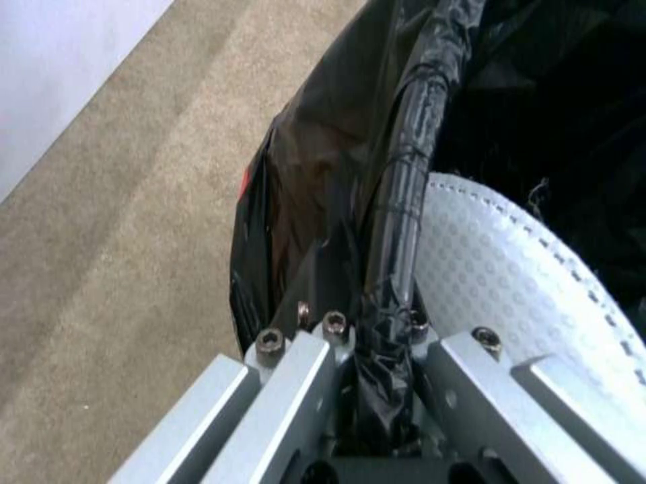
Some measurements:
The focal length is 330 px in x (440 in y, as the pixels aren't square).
1. I'd like the distance from the camera to the surface at (x=204, y=250).
481 mm
2. how far away is the surface at (x=105, y=448) from the camera in this shot
354 mm
3. Judging by depth only, is the surface at (x=40, y=287) nearer to the viewer than the surface at (x=245, y=152)?
yes
4. From this vantage point, how far off is the surface at (x=131, y=406)?
377 mm
5. ok so the surface at (x=224, y=97) and the surface at (x=194, y=367), which one is further away from the camera in this shot
the surface at (x=224, y=97)
6. Let me check the distance from the surface at (x=224, y=97) to the surface at (x=194, y=367).
368 mm
